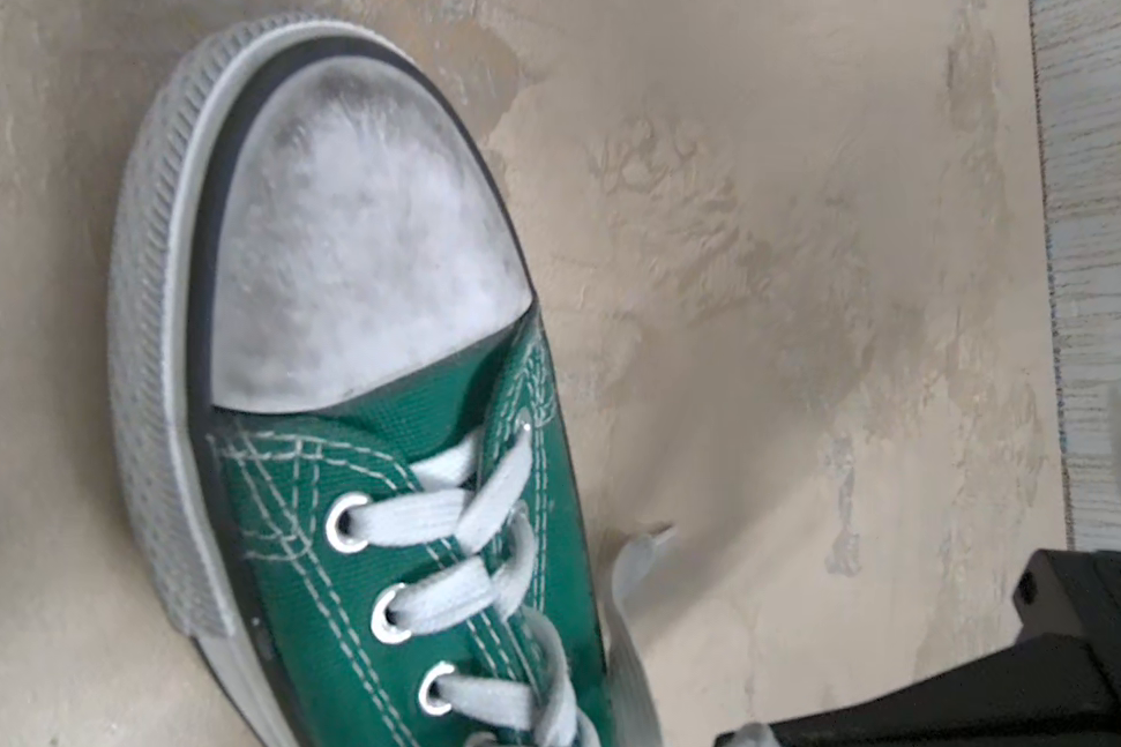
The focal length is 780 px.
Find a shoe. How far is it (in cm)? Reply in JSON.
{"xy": [341, 446], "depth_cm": 11.9}
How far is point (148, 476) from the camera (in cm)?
12.1
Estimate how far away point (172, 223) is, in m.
0.112
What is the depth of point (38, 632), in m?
0.130
